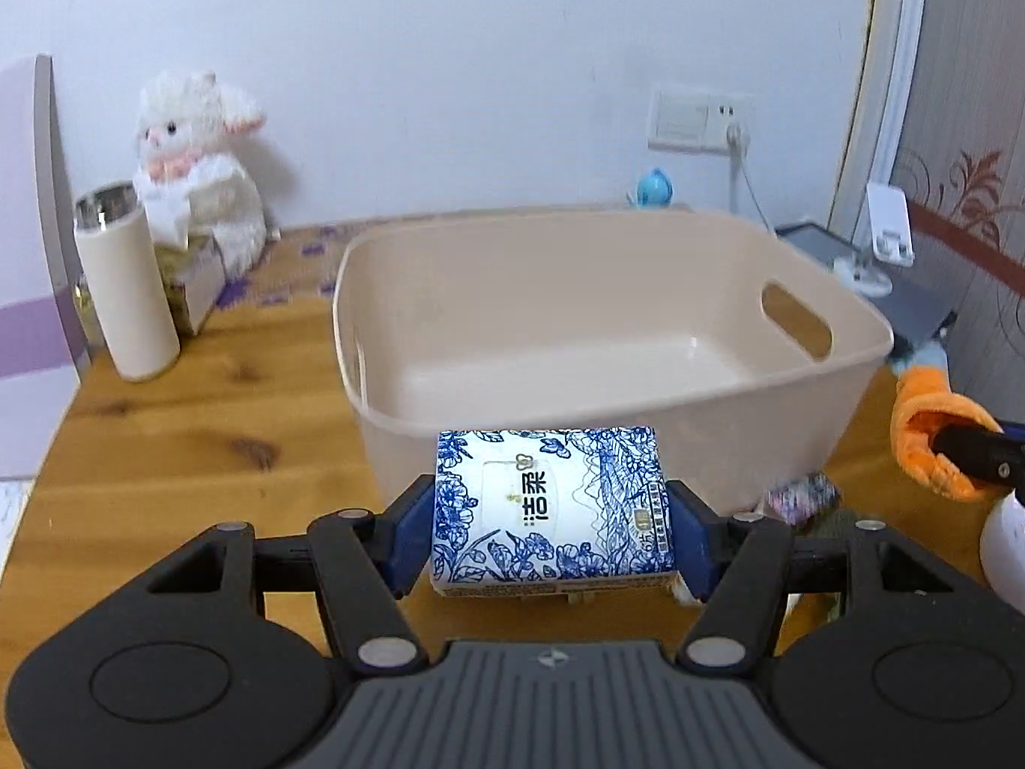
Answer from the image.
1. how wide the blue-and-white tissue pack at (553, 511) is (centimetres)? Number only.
5.8
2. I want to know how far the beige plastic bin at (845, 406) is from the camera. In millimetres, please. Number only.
276
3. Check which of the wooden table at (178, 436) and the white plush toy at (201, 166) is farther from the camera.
white plush toy
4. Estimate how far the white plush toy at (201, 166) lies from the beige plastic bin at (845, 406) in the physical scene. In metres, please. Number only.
0.576
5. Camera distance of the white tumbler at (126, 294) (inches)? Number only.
13.1
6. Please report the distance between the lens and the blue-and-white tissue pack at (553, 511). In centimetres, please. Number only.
13.4
